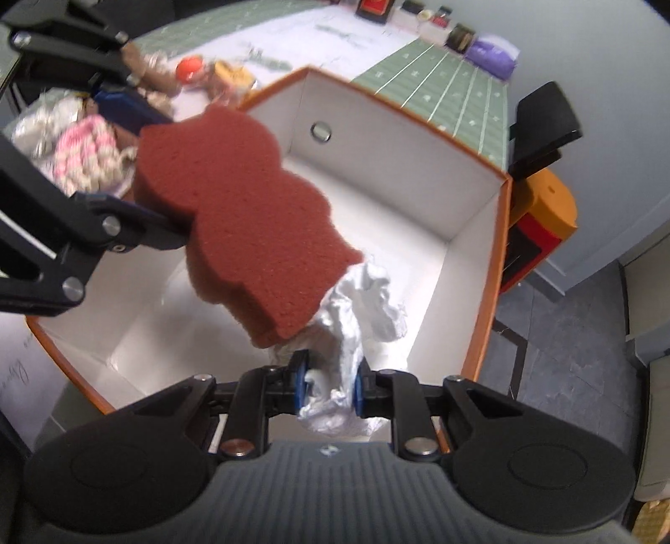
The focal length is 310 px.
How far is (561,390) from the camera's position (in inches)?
45.52

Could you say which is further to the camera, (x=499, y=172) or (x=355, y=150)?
(x=355, y=150)

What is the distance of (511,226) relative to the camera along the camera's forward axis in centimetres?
86.0

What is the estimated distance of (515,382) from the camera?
1113 millimetres

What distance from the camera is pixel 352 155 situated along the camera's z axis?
0.996 feet

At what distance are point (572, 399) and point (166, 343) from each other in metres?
1.717

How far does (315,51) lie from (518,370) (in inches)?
52.86

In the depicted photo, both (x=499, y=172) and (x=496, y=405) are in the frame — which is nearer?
(x=496, y=405)

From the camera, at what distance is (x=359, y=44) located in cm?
55.3

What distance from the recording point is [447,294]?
0.856 ft

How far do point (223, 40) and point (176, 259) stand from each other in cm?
51.2

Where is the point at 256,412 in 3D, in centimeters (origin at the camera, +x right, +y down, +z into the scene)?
(-1.8, 3.2, 7.1)

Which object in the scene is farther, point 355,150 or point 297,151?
point 297,151

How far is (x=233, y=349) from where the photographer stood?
0.780ft

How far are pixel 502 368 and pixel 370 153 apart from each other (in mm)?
1171

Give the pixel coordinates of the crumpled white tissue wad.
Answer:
[369, 301]

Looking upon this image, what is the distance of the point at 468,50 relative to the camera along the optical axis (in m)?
0.689

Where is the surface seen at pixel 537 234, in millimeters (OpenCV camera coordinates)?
(651, -152, 830)
